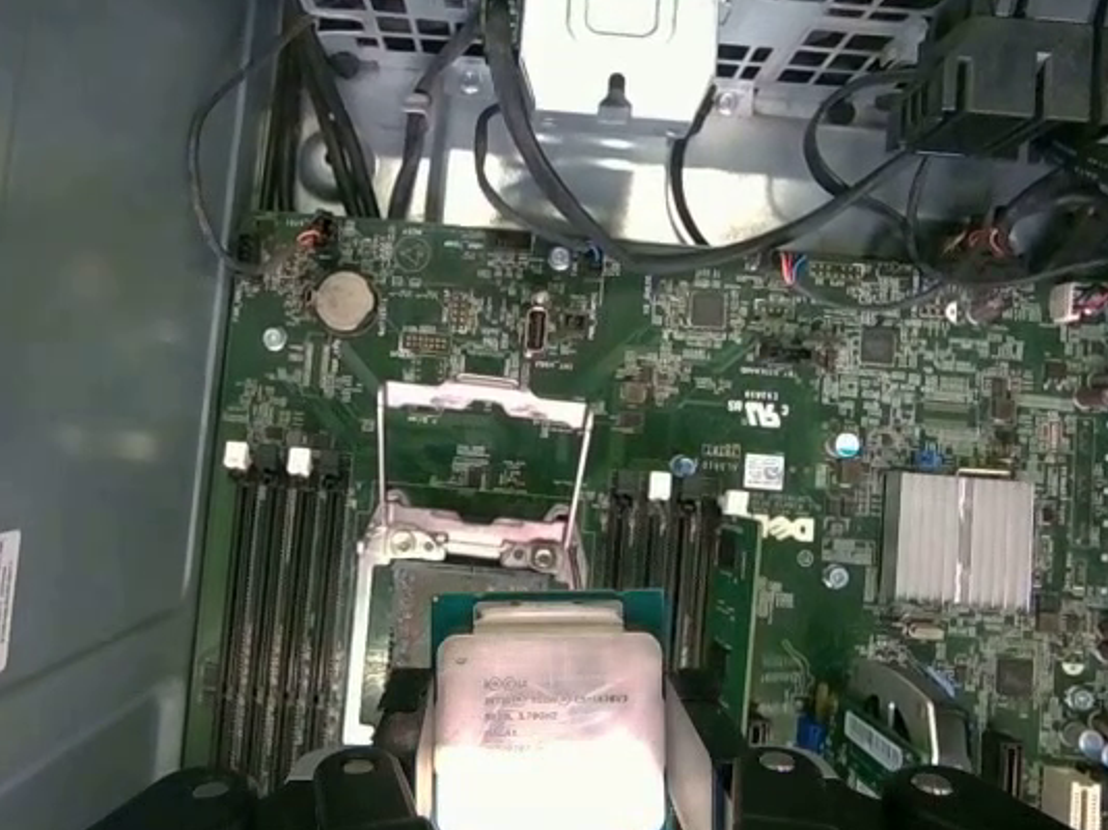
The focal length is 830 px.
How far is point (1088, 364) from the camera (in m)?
0.275
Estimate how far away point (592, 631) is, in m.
0.155
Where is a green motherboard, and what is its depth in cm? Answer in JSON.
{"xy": [762, 416], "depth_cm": 27.6}
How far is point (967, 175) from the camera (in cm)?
27.7
